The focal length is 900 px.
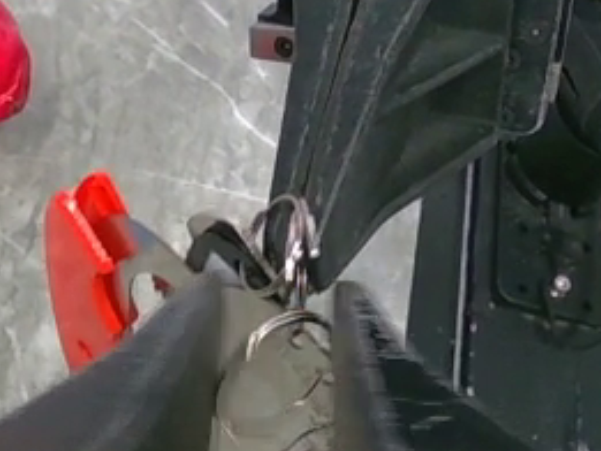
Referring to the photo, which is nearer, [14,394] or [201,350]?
[201,350]

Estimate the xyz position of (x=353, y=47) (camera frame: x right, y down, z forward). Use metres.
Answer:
(0.010, -0.033, 0.165)

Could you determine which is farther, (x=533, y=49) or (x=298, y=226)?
(x=533, y=49)

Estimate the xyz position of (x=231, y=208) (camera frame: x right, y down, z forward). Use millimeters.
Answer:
(-38, -10, 494)

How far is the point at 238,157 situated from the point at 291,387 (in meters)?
0.364

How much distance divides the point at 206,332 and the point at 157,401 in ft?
0.127

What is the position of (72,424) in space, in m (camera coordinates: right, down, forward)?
(-0.022, 0.019, 0.087)

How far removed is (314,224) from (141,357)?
0.058m

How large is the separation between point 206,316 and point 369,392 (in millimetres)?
44

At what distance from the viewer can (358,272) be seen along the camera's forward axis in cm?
49.4

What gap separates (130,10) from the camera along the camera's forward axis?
0.548m

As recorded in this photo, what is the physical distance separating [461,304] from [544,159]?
9.8 centimetres

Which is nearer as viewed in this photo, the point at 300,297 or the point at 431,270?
the point at 300,297

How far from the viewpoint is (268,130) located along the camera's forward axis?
528 mm

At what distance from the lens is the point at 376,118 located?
0.165m

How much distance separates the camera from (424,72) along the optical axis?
188 millimetres

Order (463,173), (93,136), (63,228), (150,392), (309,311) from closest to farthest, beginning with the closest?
(150,392), (309,311), (63,228), (93,136), (463,173)

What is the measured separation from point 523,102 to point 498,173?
13.27 inches

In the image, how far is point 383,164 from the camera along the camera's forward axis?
0.180 metres

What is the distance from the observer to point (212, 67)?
0.541 metres

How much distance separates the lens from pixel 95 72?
1.693 ft

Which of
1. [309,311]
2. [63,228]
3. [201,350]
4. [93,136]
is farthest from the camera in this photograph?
[93,136]

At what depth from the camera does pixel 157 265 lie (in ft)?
0.573
